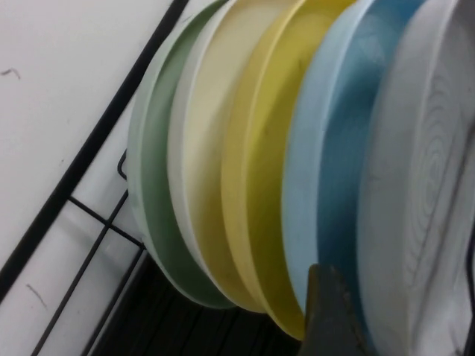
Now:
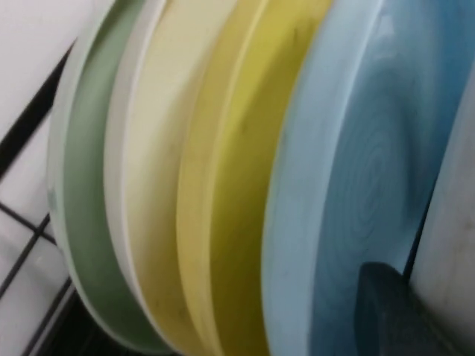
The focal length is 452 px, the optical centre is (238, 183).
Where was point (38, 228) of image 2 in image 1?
[107, 221]
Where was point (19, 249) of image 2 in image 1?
[93, 239]
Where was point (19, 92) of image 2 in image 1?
[89, 113]
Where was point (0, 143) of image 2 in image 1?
[77, 154]
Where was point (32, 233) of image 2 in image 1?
[103, 226]
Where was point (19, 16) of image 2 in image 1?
[87, 52]
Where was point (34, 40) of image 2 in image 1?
[99, 71]
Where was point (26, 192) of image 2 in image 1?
[97, 192]
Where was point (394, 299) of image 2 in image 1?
on the gripper
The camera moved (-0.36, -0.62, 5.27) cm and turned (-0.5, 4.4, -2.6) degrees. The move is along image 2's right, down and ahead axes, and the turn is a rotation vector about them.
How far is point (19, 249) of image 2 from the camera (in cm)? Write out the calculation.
Match in image 1: (93, 239)
Lens distortion: small
Corrected for the turn = (93, 239) rotated by (0.5, -4.4, 2.6) degrees = (51, 229)
Parallax in x = 51 - 19 = 32 px
Pixels from centre = 51 - 238 = -187 px
Depth = (focal length * move right - pixels from centre * move ahead) / parallax = (452 * (-0.36) - (-187) * 5.27) / 32 = (-162.72 - (-985.49)) / 32 = 822.77 / 32 = 25.7 cm
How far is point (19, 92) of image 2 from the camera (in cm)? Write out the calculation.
Match in image 1: (89, 113)
Lens distortion: small
Corrected for the turn = (89, 113) rotated by (0.5, -4.4, 2.6) degrees = (53, 99)
Parallax in x = 53 - 19 = 34 px
Pixels from centre = 53 - 238 = -185 px
Depth = (focal length * move right - pixels from centre * move ahead) / parallax = (452 * (-0.36) - (-185) * 5.27) / 34 = (-162.72 - (-974.95)) / 34 = 812.23 / 34 = 23.9 cm
